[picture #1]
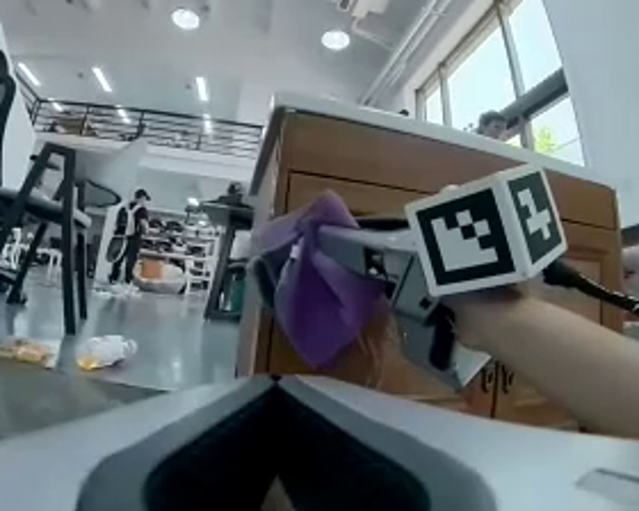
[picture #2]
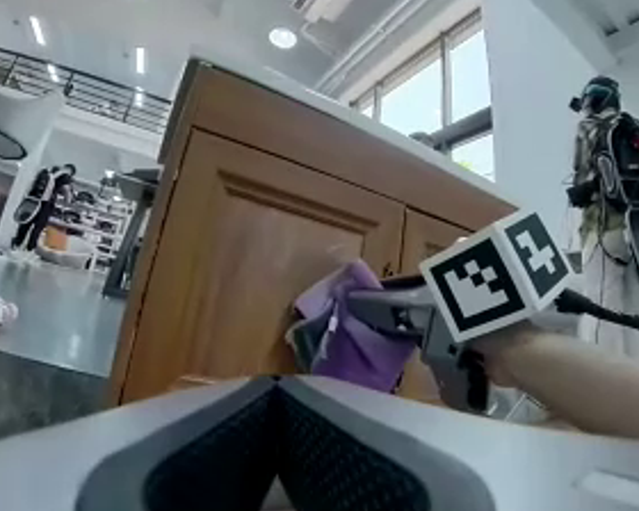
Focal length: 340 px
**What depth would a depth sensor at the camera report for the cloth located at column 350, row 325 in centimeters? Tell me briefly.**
Looks like 35.8 cm.

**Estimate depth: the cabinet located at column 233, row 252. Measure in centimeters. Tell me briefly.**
It's 33.1 cm away.

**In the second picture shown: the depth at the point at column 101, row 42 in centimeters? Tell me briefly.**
Depth: 534.3 cm.

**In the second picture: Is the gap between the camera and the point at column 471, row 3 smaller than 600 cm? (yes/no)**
Yes.

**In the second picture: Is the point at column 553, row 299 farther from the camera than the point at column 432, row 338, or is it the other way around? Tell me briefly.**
I think the point at column 432, row 338.

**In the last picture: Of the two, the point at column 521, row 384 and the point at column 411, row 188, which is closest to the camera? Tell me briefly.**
The point at column 521, row 384 is nearer.

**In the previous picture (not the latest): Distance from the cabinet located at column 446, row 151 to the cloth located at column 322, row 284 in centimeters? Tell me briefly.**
Estimated: 24.0 cm.

